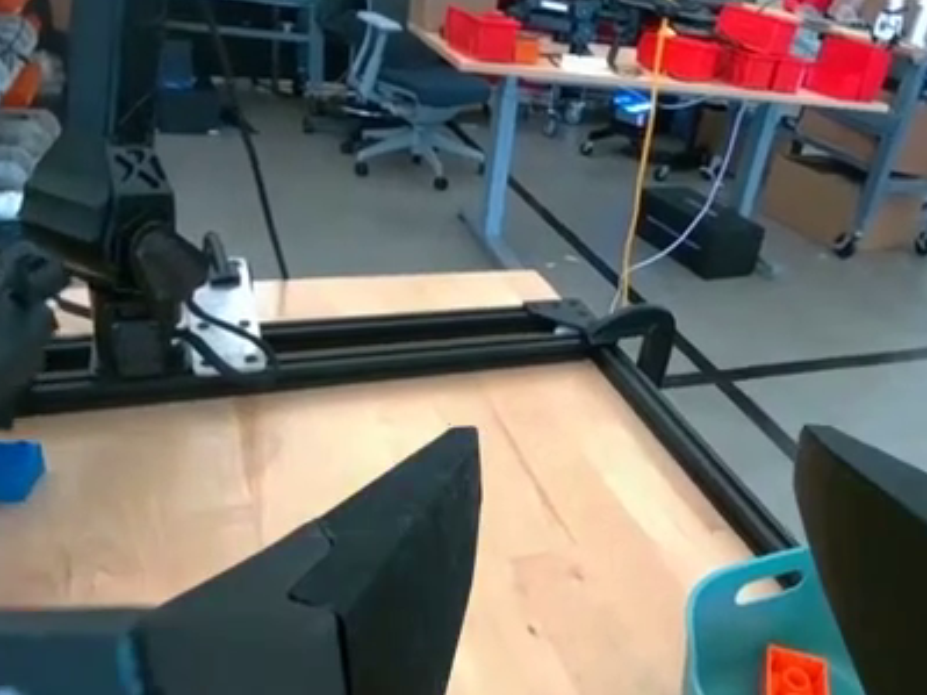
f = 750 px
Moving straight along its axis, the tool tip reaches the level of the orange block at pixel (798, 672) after 20.2 cm.
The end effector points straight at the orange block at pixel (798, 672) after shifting 10.9 cm to the right and 24.7 cm down.
